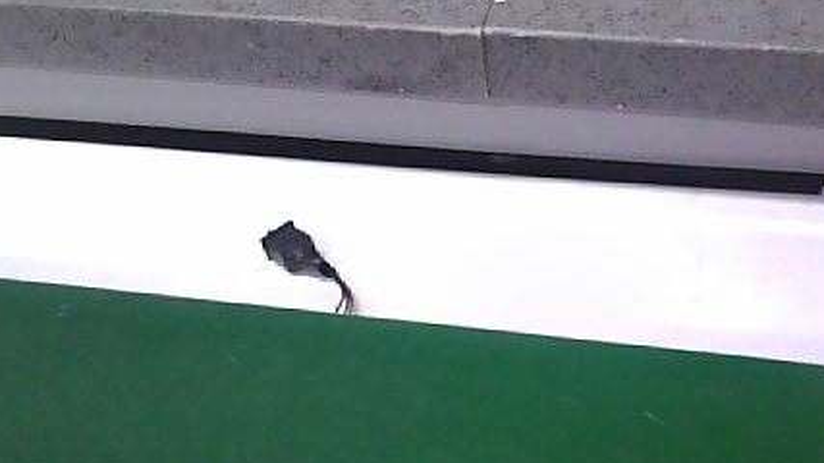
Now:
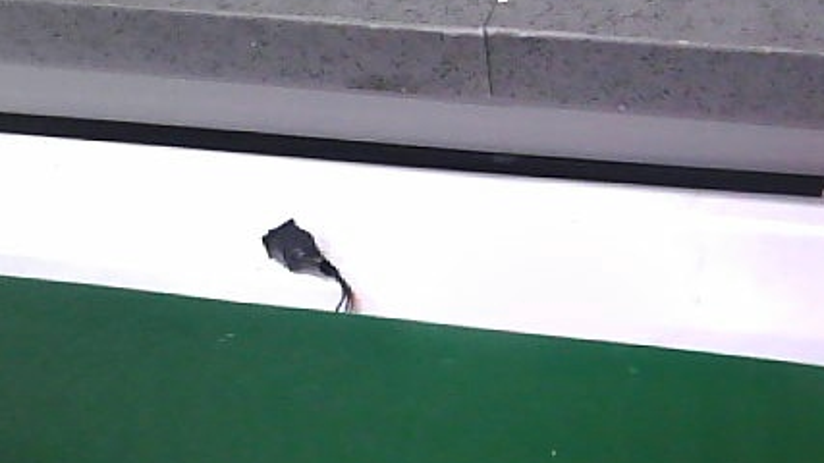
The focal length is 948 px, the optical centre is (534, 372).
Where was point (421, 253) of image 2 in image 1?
[420, 254]
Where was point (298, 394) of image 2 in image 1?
[296, 396]
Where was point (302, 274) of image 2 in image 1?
[300, 276]
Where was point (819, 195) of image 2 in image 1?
[818, 193]
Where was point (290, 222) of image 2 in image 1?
[289, 224]
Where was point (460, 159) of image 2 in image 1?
[458, 159]
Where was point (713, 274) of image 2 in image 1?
[712, 273]
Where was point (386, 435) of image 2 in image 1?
[386, 436]
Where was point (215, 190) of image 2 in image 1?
[213, 191]
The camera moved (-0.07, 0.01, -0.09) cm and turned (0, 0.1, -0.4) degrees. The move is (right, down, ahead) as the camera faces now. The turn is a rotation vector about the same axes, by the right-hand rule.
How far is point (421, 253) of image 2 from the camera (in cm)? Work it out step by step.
Match in image 1: (420, 254)
Lens distortion: small
With the camera's turn undone = (420, 254) rotated by (0, -0.1, 0.4) degrees = (419, 253)
Disparity in x = 419 - 421 = -2 px, too small to triangulate
Depth by eye ~ 50.1 cm
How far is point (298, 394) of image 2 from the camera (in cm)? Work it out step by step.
Match in image 1: (296, 396)
Lens distortion: small
With the camera's turn undone = (296, 396) rotated by (0, -0.1, 0.4) degrees = (294, 394)
Disparity in x = 294 - 298 = -4 px, too small to triangulate
Depth by eye ~ 35.9 cm
